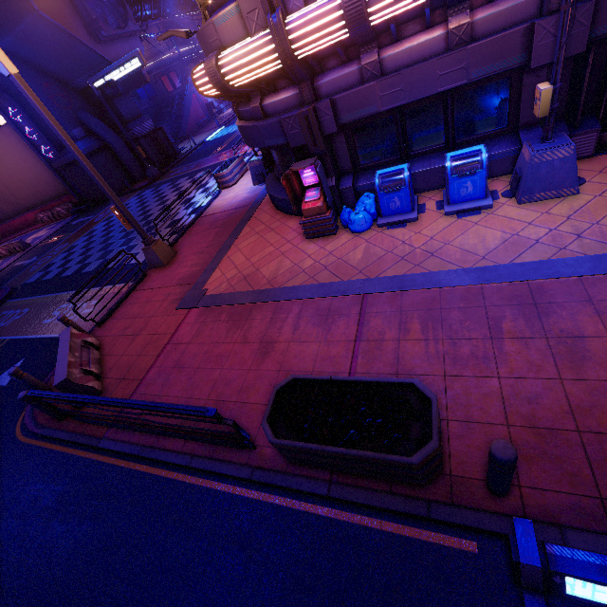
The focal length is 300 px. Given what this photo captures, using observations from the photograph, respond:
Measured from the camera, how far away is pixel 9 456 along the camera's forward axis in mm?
7188

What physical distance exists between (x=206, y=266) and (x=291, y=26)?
670 centimetres

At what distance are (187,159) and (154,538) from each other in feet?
97.0

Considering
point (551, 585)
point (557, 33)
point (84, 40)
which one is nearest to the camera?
point (551, 585)

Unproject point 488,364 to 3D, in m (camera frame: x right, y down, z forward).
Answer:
(2.76, 0.91, 4.51)

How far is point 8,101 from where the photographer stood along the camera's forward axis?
2306cm

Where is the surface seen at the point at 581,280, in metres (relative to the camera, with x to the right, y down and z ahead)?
(4.54, -0.38, 4.95)

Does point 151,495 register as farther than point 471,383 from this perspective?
Yes

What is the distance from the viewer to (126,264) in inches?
540

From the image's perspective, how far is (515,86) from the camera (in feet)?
22.8

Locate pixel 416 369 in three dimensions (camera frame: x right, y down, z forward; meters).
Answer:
(1.82, 1.06, 4.87)

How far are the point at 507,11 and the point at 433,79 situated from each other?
156cm

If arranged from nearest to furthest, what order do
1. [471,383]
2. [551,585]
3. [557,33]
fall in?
[551,585], [471,383], [557,33]

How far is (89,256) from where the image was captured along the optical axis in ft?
54.7

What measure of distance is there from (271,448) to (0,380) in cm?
1090

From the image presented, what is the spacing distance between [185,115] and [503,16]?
134 feet

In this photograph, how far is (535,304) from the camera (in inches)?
194

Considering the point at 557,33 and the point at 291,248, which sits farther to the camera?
the point at 291,248

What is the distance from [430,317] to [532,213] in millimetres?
3489

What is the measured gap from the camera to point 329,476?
420 cm

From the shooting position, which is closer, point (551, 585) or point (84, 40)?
point (551, 585)

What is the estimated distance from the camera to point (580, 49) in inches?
229

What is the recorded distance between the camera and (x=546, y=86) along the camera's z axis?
561 cm
